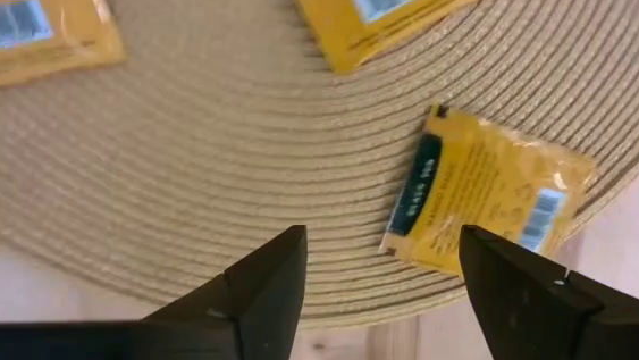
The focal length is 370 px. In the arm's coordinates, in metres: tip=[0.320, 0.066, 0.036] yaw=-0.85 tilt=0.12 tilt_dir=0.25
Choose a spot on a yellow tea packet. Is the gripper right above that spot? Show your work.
Yellow tea packet: pixel (57, 34)
Where the gripper would land: (376, 200)
Error right in the image ~ -0.107 m
Error up in the image ~ 0.062 m
Image right, in the arm's axes = (cos(yaw), sin(yaw)) = (cos(-0.85), sin(-0.85)) = (0.660, -0.751)
Image up, in the arm's axes = (-sin(yaw), cos(yaw)) = (0.751, 0.660)
Move = error right * image right + error up * image up = -0.107 * (0.660, -0.751) + 0.062 * (0.751, 0.660) = (-0.024, 0.121) m
Goal = tip + move = (0.320, 0.066) + (-0.024, 0.121) = (0.296, 0.187) m
Distance to move = sqrt((-0.024)**2 + 0.121**2) = 0.123 m
Lined up (within 0.02 m)? 0.123 >= 0.02, so no
